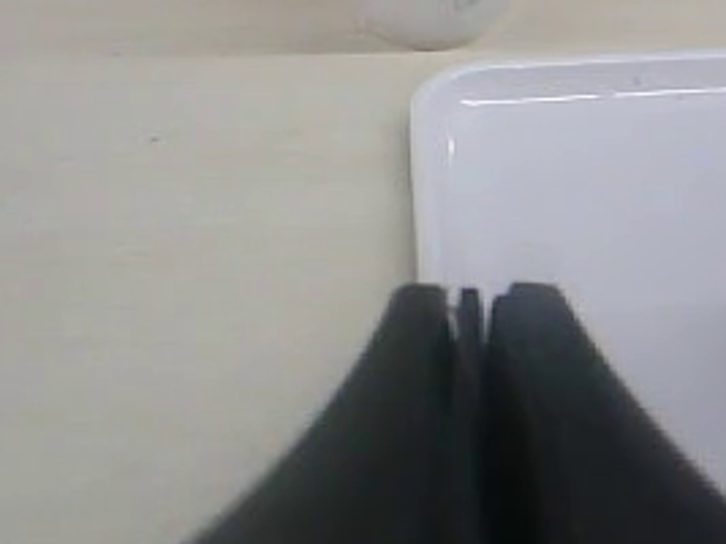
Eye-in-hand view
The range from the camera to the tray located at (x=583, y=178) is 452 millimetres.
From the lens, the spot at (x=599, y=537) is about 76 millimetres away.
The distance from the camera to the spot at (x=300, y=344) is 402 millimetres.
Looking at the spot at (x=164, y=458) and the spot at (x=553, y=150), the one further back is the spot at (x=553, y=150).
From the camera's viewpoint, the closer of the spot at (x=403, y=69) and the spot at (x=640, y=286) is the spot at (x=640, y=286).
In camera coordinates, the spot at (x=213, y=186) has a depth of 466 millimetres.
The distance of the spot at (x=213, y=186) from the tray located at (x=583, y=178) is about 127 millimetres.
The real-world distance between the spot at (x=599, y=537) and the spot at (x=553, y=150) is approximately 395 millimetres.
